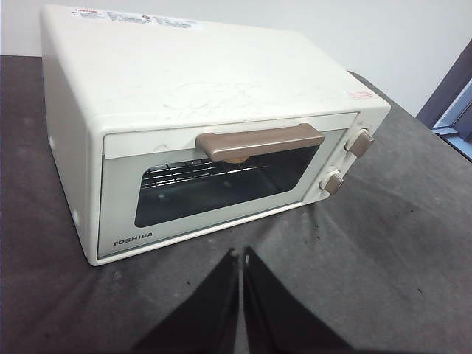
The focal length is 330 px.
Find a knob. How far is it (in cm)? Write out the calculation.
Location: (361, 141)
Opposite edges: (351, 152), (369, 134)
Size in pixels = √((369 − 351)² + (152 − 134)²) = 25 px
Real size ≈ 3.2 cm
Distance from the camera = focal length × real size ÷ size in pixels = 330 × 3.2 ÷ 25 = 42.2 cm
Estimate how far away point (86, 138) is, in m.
0.244
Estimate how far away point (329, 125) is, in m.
0.381
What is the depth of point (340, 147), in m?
0.438
